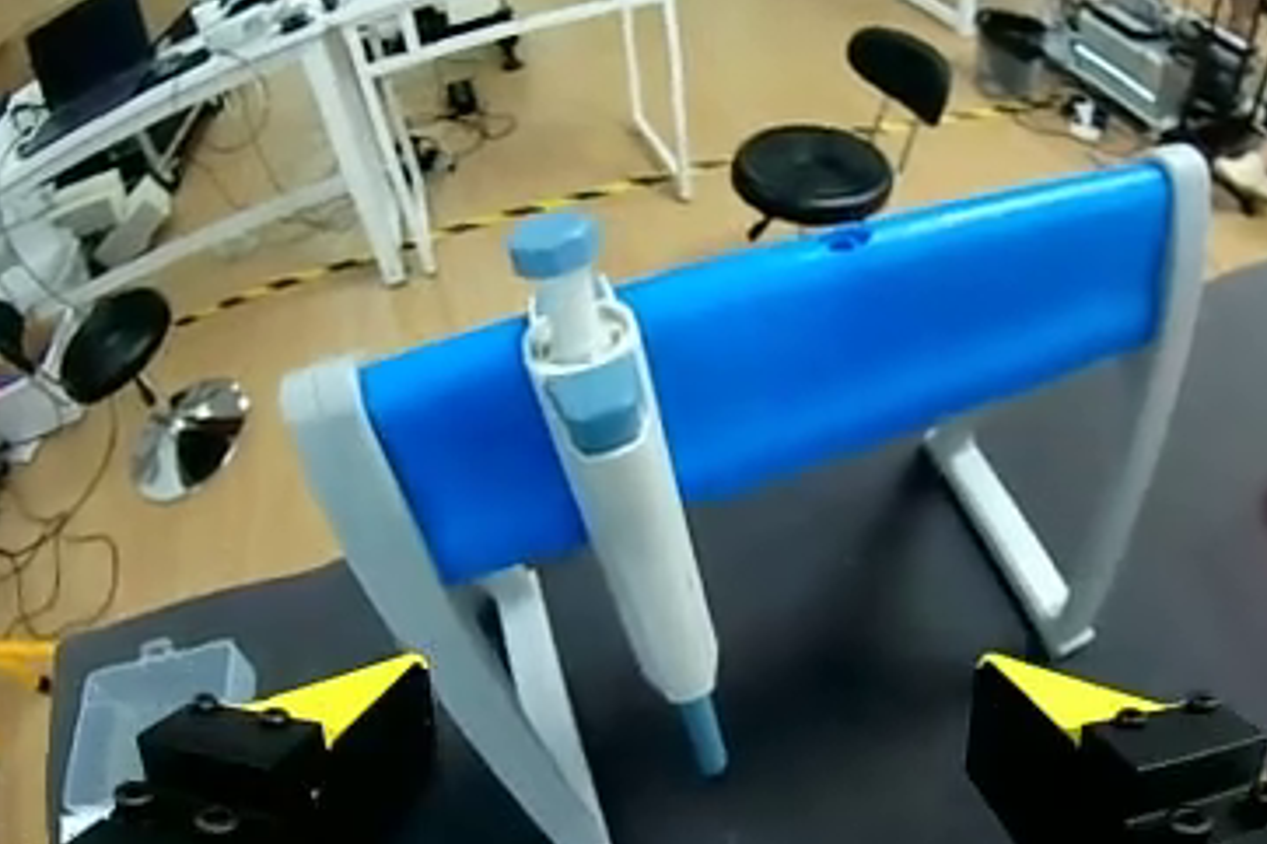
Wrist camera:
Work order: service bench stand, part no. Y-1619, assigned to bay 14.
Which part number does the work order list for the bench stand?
The part number listed for the bench stand is Y-1619.
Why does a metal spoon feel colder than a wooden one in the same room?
Metal conducts heat away from your hand faster than wood does.
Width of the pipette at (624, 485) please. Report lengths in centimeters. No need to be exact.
Just about 2 centimetres.
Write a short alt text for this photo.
A robot gripper faces a white and blue pipette hanging on a blue and grey stand, with a cluttered workspace behind it.
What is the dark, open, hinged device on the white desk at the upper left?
A laptop
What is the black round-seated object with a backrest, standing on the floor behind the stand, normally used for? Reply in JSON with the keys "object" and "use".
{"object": "chair", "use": "sitting on"}
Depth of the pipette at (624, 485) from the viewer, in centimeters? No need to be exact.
Maybe 16 centimetres.
